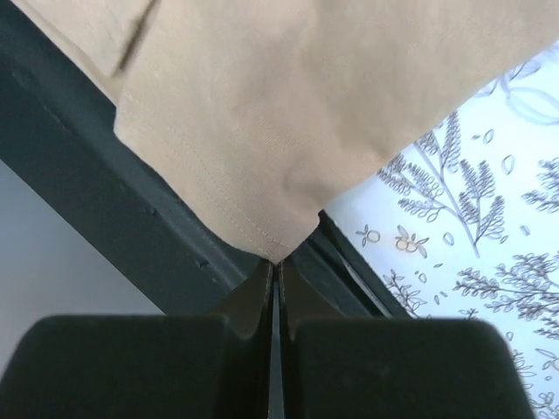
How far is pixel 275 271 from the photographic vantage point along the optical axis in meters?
0.122

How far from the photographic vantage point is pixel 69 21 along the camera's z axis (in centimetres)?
13.1

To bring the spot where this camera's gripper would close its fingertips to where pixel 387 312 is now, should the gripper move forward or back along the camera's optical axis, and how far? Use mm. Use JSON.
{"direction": "forward", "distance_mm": 25}

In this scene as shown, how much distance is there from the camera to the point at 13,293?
0.262 m

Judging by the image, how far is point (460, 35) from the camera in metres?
0.102

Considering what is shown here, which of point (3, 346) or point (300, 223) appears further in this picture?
point (3, 346)

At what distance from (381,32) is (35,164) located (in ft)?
0.617

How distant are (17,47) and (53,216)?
0.312 feet

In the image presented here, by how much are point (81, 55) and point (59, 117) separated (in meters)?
0.043

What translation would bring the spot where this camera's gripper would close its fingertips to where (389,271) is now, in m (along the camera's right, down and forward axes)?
(0.052, 0.008, 0.010)

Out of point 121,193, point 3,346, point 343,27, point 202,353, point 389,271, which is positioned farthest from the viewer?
point 3,346

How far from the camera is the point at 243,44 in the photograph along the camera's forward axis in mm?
118

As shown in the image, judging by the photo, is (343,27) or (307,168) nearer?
(343,27)

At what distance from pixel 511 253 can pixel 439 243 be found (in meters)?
0.027

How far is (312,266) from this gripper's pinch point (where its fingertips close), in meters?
0.029

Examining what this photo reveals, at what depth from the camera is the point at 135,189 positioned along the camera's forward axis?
177mm

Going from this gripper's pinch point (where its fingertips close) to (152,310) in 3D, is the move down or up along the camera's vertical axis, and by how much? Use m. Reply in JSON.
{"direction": "down", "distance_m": 0.044}

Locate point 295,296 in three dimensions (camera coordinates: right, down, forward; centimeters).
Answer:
(0.4, 2.2, 9.2)

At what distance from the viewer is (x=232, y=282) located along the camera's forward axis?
0.625 feet

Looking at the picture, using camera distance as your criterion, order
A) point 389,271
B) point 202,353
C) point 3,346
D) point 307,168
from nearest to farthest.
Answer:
point 202,353, point 307,168, point 389,271, point 3,346

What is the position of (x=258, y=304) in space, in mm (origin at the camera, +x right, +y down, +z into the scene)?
(-6, 23, 87)

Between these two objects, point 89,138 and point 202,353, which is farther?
point 89,138

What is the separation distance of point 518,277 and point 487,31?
98 millimetres

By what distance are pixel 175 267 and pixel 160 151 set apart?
0.079 metres

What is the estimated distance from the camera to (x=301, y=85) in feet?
0.397

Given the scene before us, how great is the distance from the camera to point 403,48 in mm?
107

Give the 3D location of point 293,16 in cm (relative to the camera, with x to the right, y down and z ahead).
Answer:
(0.4, -6.4, 11.1)
